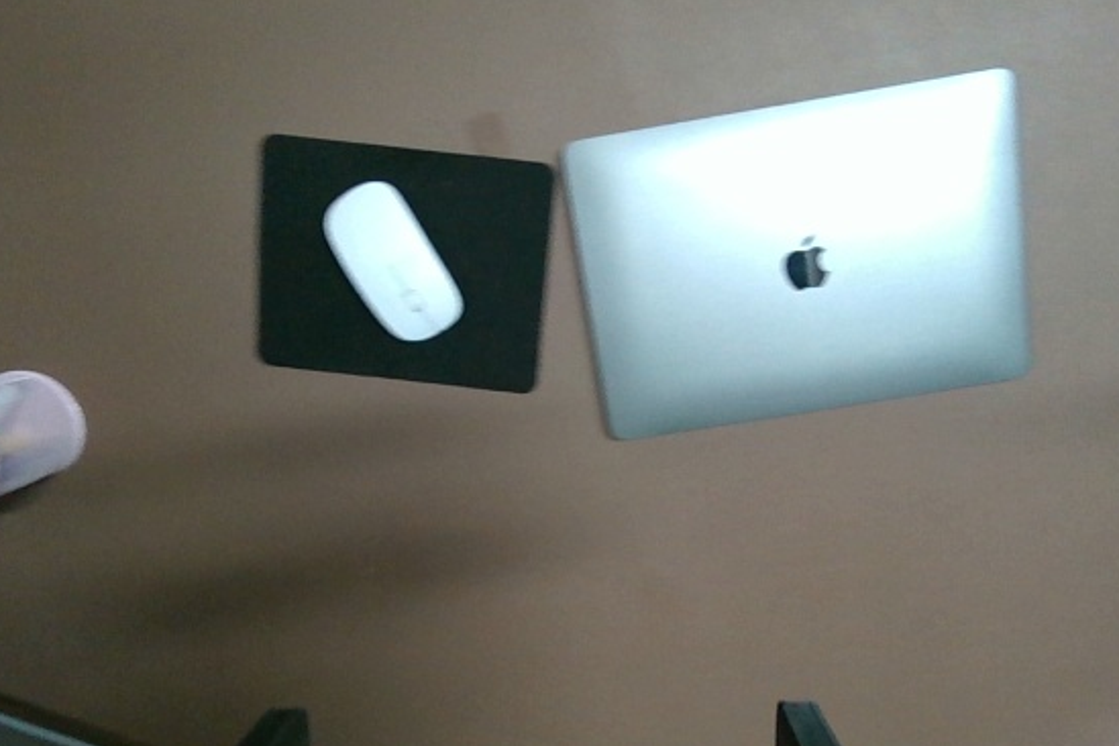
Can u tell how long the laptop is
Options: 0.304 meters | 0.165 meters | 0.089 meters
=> 0.304 meters
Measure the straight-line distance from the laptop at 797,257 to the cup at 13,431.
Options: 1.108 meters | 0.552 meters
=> 0.552 meters
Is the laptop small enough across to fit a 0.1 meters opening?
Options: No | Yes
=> No
